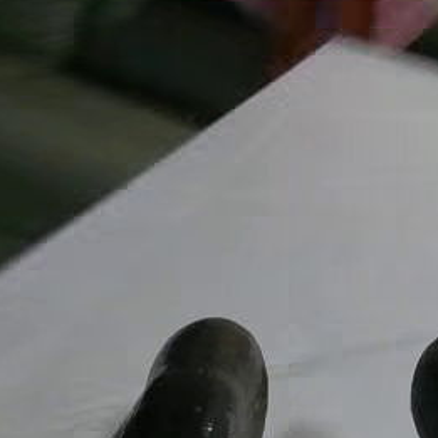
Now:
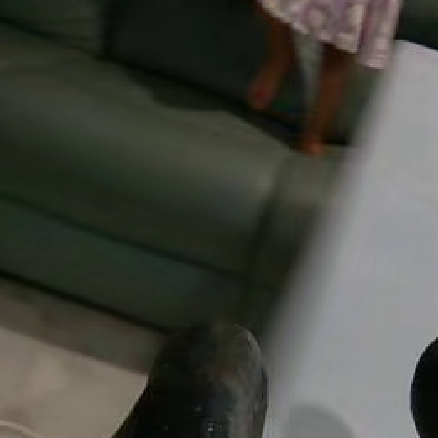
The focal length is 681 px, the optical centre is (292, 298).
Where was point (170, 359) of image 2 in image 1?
on the gripper
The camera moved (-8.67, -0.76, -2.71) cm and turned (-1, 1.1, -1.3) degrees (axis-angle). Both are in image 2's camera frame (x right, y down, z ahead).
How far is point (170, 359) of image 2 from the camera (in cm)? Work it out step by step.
Match in image 1: it moves with the camera, so can't triangulate
Depth ≈ 8.5 cm
